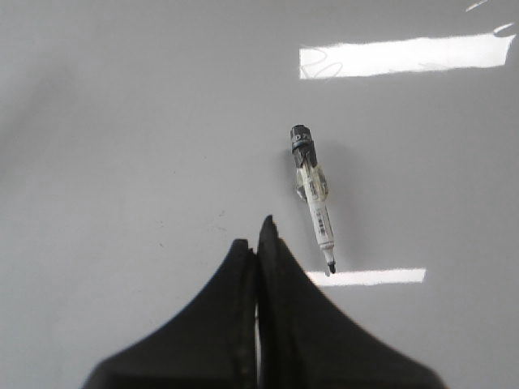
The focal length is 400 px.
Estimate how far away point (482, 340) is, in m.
0.346
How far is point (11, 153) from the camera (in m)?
0.418
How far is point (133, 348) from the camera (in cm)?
6.3
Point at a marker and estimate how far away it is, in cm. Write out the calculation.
Location: (310, 180)
Endpoints: (296, 126), (332, 272)
Apparent size = sqrt((332 - 296)^2 + (272 - 126)^2) = 150 px
Actual size: about 13.6 cm
Depth = focal length * actual size / apparent size = 400 * 13.6 / 150 = 36.3 cm
